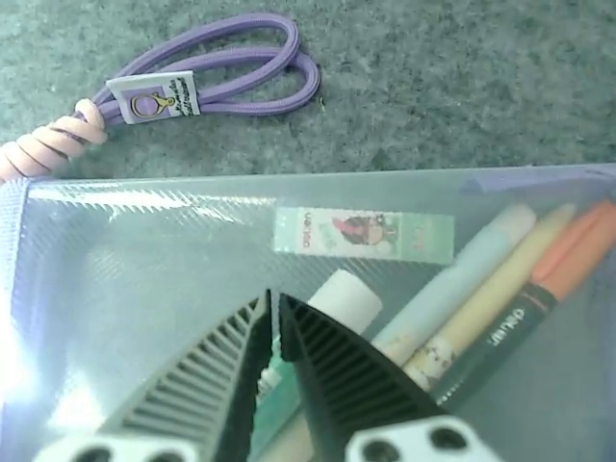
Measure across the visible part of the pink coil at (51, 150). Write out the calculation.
Physical size ~ 1.6 cm
Endpoints: (38, 127), (62, 168)
Size in the image = sqrt((62 - 38)**2 + (168 - 127)**2) = 48 px
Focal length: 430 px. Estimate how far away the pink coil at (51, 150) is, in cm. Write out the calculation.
Depth = focal length * physical size / size in the image = 430 * 1.6 / 48 = 14.3 cm
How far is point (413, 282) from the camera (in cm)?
15.0
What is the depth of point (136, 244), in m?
0.161
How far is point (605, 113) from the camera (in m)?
0.178
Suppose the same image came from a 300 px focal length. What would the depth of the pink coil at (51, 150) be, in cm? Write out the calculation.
Depth = focal length * physical size / size in the image = 300 * 1.6 / 48 = 10.0 cm
